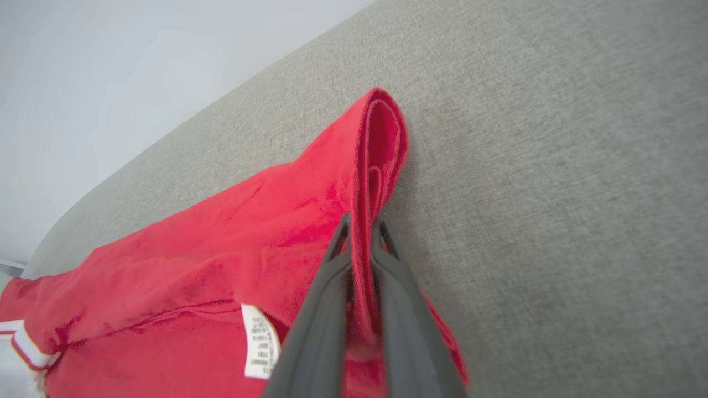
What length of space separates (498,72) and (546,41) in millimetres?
26

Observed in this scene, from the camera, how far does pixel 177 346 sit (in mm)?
130

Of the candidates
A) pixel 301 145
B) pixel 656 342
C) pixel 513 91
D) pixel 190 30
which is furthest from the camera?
pixel 190 30

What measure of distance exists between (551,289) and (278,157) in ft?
0.49

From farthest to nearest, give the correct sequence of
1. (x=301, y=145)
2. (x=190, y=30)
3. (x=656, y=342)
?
(x=190, y=30)
(x=301, y=145)
(x=656, y=342)

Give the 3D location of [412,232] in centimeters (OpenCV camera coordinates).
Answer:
(2.3, 1.4, 11.0)

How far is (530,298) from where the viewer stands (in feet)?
0.27

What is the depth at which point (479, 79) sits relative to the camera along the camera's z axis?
13.2cm

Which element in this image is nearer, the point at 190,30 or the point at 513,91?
the point at 513,91

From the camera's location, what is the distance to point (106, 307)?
16.0 cm

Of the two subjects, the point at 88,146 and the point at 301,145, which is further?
the point at 88,146

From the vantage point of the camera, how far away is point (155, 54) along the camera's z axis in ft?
1.28

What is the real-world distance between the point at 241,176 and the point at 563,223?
0.17m

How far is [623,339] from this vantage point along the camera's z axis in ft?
0.23

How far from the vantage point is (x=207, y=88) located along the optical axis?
1.477 ft

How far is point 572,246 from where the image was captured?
0.09 metres

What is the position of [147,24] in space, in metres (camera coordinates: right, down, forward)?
(-0.283, -0.236, 0.357)

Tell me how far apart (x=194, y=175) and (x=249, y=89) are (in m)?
0.10

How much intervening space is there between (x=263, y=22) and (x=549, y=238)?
1.425 feet

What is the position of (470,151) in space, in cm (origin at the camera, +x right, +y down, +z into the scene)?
(4.9, -2.0, 11.6)

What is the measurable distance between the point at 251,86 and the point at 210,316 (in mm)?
211

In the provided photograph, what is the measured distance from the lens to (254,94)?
0.24 metres

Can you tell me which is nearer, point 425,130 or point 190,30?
point 425,130
